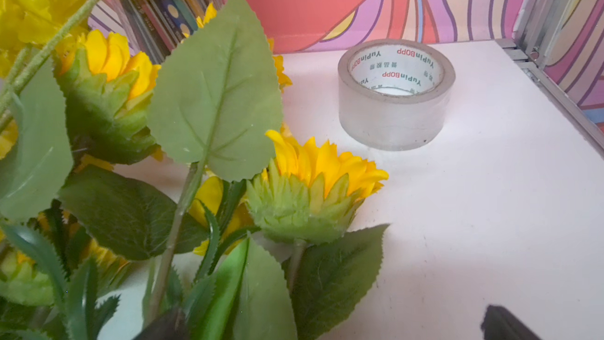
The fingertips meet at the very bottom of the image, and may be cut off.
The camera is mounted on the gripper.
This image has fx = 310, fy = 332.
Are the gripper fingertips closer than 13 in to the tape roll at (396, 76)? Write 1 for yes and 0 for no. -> 1
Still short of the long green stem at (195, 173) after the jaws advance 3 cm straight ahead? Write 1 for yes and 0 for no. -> 1
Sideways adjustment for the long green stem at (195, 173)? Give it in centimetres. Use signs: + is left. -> 7.8
